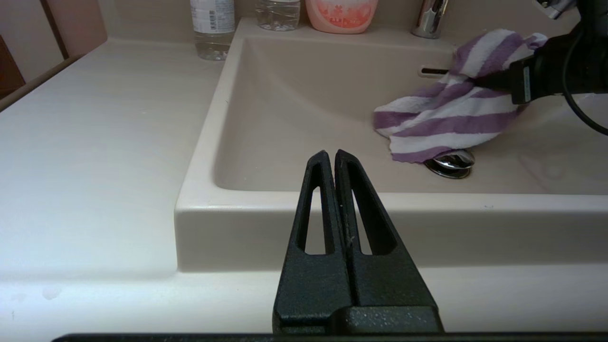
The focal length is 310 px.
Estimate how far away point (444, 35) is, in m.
0.508
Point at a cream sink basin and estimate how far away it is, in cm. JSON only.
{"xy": [520, 215], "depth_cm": 18.9}
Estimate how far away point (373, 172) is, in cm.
40.0
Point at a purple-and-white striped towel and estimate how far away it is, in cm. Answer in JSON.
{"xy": [446, 119], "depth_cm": 40.1}
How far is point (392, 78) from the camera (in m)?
0.457
